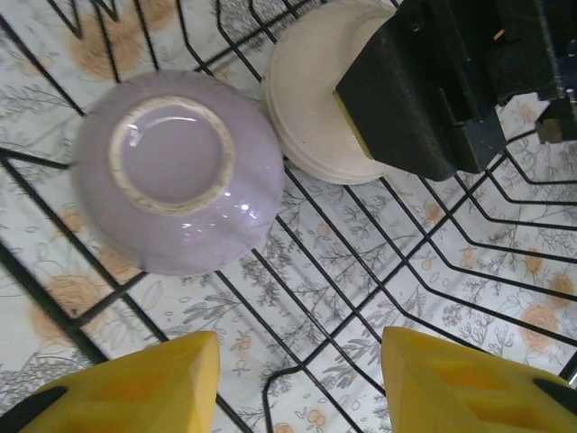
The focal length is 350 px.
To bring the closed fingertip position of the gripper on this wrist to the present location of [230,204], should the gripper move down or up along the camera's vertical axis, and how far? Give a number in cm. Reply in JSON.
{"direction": "up", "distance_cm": 4.0}

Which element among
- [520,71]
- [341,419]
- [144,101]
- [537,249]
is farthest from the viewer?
[537,249]

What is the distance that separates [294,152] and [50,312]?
0.15 metres

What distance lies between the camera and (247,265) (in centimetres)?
24.3

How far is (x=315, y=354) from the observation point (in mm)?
249

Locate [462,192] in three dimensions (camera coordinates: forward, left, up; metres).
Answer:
(0.291, -0.142, 0.020)

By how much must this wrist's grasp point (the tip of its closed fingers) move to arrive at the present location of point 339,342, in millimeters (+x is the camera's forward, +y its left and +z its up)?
(160, -33, -56)

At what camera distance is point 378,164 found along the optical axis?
0.685 feet

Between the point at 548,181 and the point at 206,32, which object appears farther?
the point at 548,181

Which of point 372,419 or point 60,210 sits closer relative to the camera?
point 60,210

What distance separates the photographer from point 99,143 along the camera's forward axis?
148mm

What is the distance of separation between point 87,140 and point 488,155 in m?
0.16

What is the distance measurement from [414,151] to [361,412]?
20.6 centimetres

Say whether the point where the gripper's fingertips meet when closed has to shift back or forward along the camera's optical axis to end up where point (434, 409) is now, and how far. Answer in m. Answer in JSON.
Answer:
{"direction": "back", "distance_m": 0.034}

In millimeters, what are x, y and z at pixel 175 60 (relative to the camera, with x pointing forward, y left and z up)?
(244, 81, 109)

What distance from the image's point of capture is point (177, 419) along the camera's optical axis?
65 mm

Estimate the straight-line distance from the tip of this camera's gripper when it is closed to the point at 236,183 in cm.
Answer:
8.4

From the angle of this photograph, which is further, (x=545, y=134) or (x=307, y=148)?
(x=307, y=148)

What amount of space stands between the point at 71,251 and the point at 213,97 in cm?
13.9

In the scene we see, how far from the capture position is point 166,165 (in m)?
0.15

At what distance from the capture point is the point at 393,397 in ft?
0.27

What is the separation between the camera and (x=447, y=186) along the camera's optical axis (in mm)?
288

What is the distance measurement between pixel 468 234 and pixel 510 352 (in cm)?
10.4

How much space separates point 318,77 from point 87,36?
165mm

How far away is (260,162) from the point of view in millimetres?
169

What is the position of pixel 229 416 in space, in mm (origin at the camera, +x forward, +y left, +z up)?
(231, 41, -132)

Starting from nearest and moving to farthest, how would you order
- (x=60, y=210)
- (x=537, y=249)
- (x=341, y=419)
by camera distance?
(x=60, y=210), (x=341, y=419), (x=537, y=249)
